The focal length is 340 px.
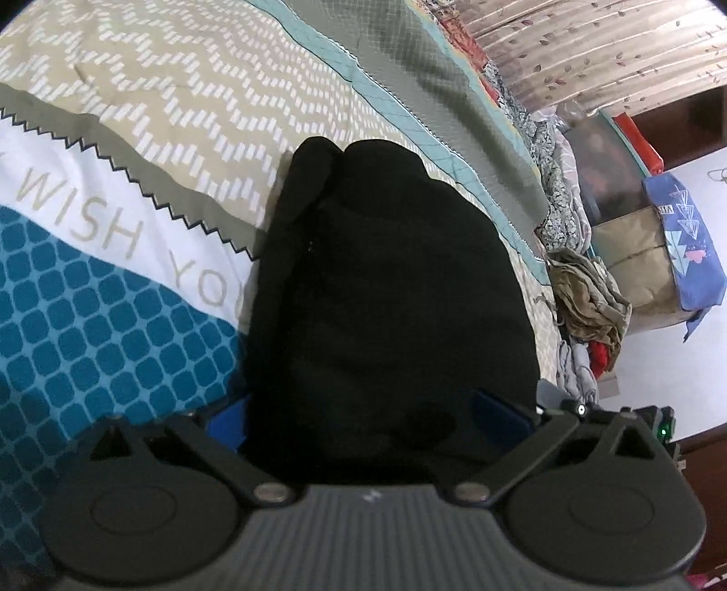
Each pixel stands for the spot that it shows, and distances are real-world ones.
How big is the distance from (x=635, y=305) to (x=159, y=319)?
1.143m

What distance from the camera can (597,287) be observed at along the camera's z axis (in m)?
0.686

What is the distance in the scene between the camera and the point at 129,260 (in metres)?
0.104

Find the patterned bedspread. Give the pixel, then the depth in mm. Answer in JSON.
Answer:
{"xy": [136, 150], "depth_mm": 115}

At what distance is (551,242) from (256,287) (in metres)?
0.933

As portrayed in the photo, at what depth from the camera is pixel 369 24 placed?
40.6 cm

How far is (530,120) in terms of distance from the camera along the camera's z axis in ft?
3.359

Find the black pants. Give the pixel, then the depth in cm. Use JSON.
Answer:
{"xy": [387, 282], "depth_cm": 15.2}

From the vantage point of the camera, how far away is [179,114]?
13.9 centimetres

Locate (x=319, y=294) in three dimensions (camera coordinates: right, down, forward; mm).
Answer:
(-23, -8, 149)

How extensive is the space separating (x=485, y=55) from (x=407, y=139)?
2.758 ft

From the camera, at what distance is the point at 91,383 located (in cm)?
8.1

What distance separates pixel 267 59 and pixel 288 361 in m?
0.258

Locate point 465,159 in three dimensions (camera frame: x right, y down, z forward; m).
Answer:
(0.169, -0.278, 0.556)

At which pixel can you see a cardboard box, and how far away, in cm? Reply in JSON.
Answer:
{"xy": [635, 264], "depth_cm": 81.0}

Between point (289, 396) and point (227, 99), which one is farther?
point (227, 99)

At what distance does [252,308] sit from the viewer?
152 millimetres

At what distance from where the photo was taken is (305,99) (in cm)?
24.4

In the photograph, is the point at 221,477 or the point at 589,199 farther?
the point at 589,199
